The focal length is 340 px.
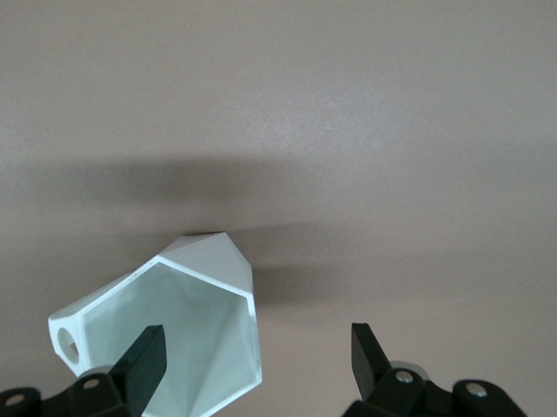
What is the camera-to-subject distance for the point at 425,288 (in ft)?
0.850

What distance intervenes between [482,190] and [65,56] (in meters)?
0.305

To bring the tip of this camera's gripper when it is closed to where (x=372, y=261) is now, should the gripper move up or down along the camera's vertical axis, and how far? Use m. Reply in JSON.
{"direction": "up", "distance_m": 0.021}

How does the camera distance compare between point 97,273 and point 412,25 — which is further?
point 97,273

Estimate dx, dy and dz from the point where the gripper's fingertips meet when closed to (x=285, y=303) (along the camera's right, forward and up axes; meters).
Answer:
(0.014, 0.093, -0.012)

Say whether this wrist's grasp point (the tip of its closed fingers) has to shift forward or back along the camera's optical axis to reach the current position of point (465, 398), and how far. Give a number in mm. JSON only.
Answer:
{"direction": "back", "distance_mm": 70}

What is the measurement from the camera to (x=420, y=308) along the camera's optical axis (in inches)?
10.31

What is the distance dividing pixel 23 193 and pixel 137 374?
0.186 m

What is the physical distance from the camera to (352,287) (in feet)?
0.842

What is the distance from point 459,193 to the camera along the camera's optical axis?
24.7cm

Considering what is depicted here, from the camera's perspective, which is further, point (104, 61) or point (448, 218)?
point (448, 218)

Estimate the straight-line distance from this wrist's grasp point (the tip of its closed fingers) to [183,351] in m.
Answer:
0.058

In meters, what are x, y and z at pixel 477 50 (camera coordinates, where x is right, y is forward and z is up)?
(0.136, 0.230, 0.110)

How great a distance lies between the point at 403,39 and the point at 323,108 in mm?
71

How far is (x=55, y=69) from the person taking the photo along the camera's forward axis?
22.1 cm

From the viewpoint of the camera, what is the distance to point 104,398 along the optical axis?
0.097 m

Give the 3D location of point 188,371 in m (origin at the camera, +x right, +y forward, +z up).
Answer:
(-0.049, 0.178, -0.086)

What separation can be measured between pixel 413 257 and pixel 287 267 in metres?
0.096

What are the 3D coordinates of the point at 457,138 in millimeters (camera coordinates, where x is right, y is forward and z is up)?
(127, 240, 51)

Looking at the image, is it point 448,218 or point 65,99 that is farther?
point 448,218

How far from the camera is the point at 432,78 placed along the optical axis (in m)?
0.232

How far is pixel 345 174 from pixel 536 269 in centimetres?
17.0

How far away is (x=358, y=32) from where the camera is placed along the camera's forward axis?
8.85 inches

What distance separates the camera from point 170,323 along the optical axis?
0.705 ft

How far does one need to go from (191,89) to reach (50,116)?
9.8cm
